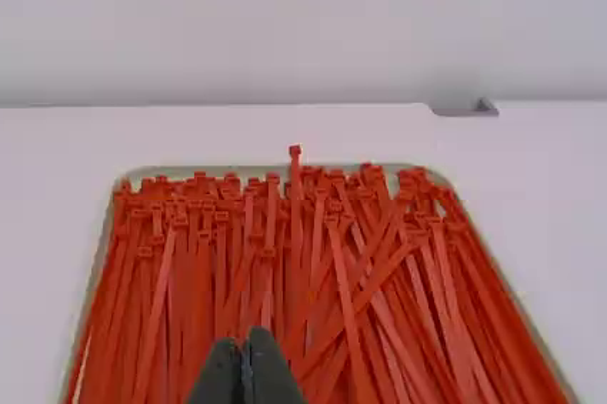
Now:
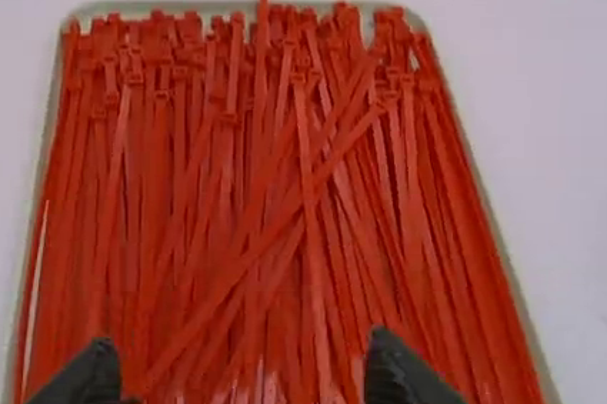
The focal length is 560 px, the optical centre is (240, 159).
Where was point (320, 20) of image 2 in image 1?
[348, 178]
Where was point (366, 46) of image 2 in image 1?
[393, 196]
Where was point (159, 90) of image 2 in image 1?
[202, 231]
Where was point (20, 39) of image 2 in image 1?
[77, 199]
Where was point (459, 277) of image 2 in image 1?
[517, 403]
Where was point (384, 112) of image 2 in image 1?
[417, 247]
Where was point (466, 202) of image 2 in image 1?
[512, 330]
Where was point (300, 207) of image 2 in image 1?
[342, 332]
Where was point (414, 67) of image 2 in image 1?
[441, 214]
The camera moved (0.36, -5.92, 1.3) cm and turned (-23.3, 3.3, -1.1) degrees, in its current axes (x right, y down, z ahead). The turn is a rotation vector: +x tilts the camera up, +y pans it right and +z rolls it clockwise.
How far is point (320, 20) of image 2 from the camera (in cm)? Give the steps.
Match in image 1: (348, 178)
Lens distortion: small
Corrected for the turn = (348, 178) rotated by (23.3, -3.3, 1.1) degrees = (323, -57)
Parallax in y = -57 - 20 = -77 px
Pixels from centre = -57 - 159 = -216 px
Depth = (focal length * move down - pixels from centre * move ahead) / parallax = (560 * (-5.92) - (-216) * 1.3) / (-77) = (-3315.2 - (-280.8)) / (-77) = -3034.4 / (-77) = 39.4 cm
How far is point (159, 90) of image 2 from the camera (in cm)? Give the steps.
Match in image 1: (202, 231)
Lens distortion: small
Corrected for the turn = (202, 231) rotated by (23.3, -3.3, 1.1) degrees = (168, -3)
Parallax in y = -3 - 90 = -93 px
Pixels from centre = -3 - 159 = -162 px
Depth = (focal length * move down - pixels from centre * move ahead) / parallax = (560 * (-5.92) - (-162) * 1.3) / (-93) = (-3315.2 - (-210.6)) / (-93) = -3104.6 / (-93) = 33.4 cm
